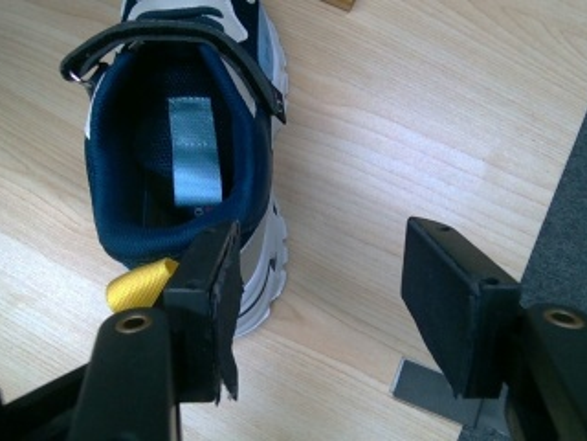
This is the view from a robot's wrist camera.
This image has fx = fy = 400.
> what is distance between the point at column 290, row 67 and the point at column 6, row 203
Answer in metres. Just the number.
0.191
> Depth reading at the point at column 290, row 67? Answer in metres. Just the number.
0.252
> At what distance from the camera does the point at column 457, row 254 appear? Answer in metres. Just the number.
0.083
> Depth to the point at column 6, row 203, please. Answer in metres. Just the number.
0.235
